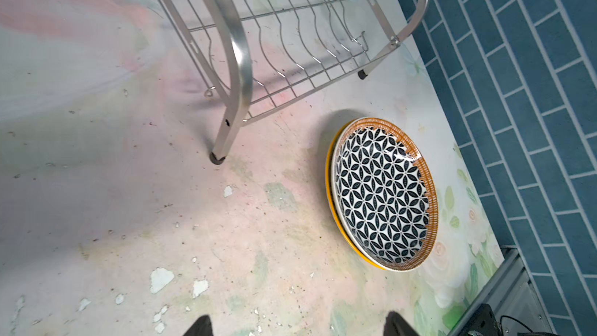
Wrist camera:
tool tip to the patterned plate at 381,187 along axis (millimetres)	266
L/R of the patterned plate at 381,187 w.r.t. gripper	right
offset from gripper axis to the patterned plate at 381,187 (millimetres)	right 126 / down 96
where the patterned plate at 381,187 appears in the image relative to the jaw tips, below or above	above
